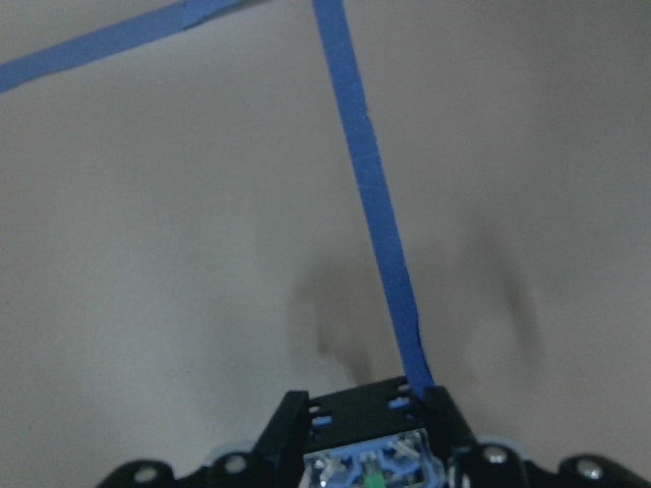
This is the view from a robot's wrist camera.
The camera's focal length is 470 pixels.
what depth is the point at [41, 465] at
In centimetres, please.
Estimated at 19.4cm.
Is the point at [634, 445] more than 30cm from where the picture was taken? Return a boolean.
False
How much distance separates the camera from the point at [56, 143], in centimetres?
It's about 17.5cm away.
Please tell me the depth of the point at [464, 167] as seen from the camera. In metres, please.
About 0.162m from the camera.
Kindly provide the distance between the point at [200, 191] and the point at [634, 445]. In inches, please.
Straight line: 7.1in.
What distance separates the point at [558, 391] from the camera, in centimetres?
16.8cm from the camera.
